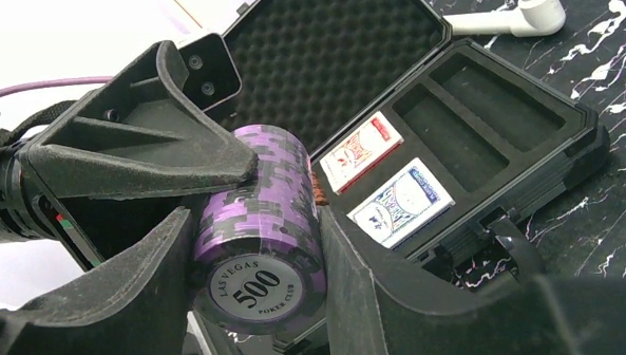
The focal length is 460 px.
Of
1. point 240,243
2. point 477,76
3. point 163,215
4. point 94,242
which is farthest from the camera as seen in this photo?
point 477,76

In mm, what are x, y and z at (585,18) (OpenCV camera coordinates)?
(278, -164, 492)

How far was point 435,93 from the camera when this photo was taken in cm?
49.1

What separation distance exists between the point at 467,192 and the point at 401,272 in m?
0.317

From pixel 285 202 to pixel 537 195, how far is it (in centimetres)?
30.7

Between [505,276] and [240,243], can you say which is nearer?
[240,243]

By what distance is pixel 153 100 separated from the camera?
7.78 inches

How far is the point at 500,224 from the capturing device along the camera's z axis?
368mm

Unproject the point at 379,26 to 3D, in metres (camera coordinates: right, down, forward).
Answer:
(0.080, -0.184, 0.562)

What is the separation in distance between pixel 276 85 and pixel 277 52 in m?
0.042

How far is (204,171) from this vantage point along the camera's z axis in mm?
144

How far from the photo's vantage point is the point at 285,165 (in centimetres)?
15.4

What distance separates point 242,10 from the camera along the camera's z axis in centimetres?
58.3

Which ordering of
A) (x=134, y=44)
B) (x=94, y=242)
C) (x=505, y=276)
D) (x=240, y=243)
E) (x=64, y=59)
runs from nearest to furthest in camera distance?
(x=240, y=243) < (x=94, y=242) < (x=505, y=276) < (x=64, y=59) < (x=134, y=44)

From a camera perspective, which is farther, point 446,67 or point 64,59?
point 64,59

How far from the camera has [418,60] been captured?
0.539 m

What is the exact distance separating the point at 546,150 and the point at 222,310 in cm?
31.5

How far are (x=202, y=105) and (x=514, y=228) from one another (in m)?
0.251

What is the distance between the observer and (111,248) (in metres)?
0.181

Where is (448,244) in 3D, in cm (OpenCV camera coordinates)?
(10.8, 5.4, 38.8)

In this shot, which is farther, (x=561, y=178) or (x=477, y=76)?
(x=477, y=76)

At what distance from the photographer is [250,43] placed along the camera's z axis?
1.945 feet

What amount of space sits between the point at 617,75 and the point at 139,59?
1.369ft
